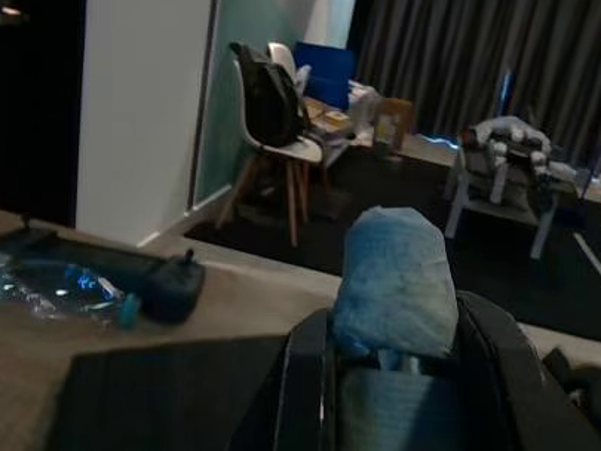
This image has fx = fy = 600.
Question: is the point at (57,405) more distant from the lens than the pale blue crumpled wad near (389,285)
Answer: yes

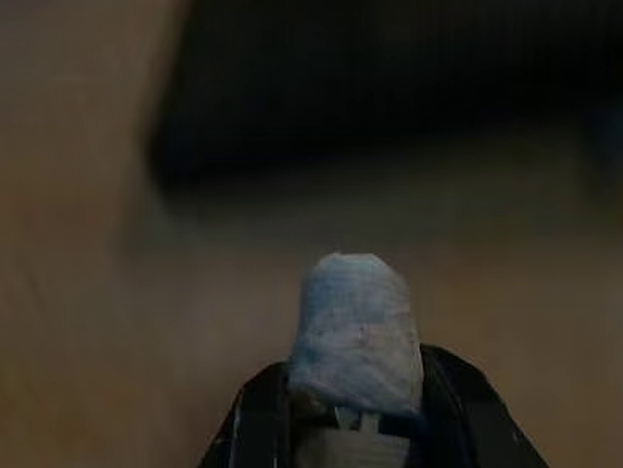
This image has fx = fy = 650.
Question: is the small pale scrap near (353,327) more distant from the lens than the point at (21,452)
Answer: no

